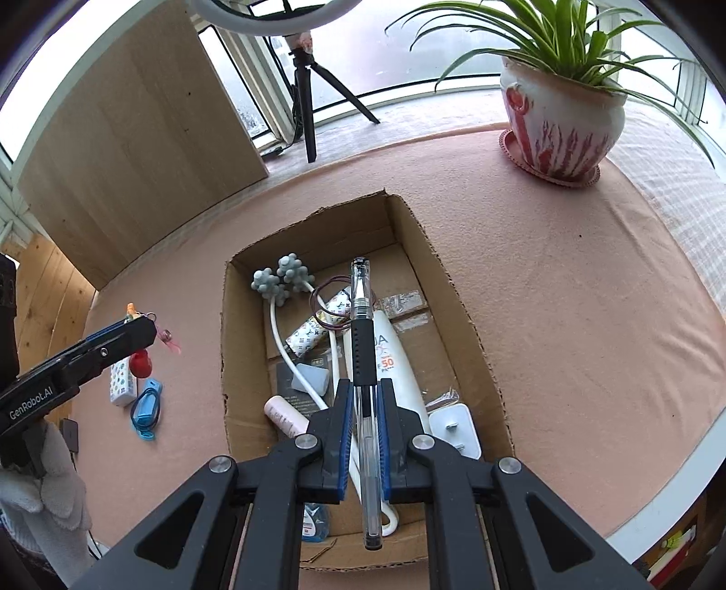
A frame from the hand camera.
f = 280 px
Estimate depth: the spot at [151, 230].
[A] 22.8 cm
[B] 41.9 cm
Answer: B
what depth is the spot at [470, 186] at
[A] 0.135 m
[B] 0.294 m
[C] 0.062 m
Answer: B
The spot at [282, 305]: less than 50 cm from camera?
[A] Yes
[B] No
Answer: A
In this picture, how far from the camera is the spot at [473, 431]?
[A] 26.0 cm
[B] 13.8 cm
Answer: B
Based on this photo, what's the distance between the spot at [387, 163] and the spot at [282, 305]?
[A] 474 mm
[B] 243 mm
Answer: B
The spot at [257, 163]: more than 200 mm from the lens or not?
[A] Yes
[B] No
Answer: A
